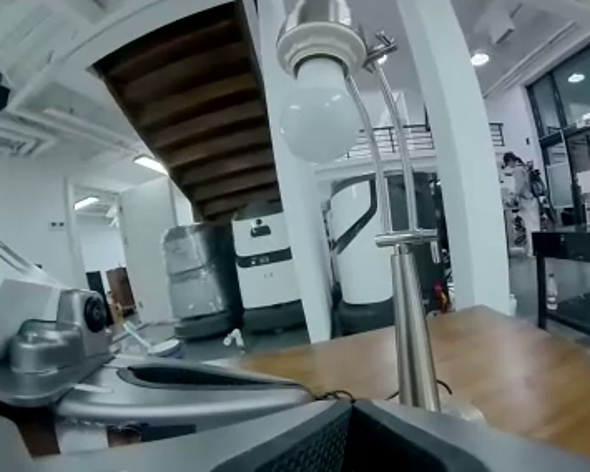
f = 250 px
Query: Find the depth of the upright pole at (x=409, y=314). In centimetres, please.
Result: 19.3 cm
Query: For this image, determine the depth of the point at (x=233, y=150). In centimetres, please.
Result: 246.3 cm
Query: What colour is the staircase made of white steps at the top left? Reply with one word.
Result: Brown
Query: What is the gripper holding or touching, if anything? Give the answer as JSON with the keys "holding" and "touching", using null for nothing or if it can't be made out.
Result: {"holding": null, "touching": null}
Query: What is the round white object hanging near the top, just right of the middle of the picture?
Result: It is a light bulb fitted in a metal lamp.
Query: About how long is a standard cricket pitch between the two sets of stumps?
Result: A standard cricket pitch is about 20 metres long between the two sets of stumps.
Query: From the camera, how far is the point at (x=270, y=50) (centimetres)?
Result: 129.1 cm
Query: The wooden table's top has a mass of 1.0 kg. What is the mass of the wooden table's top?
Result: 1.0 kg
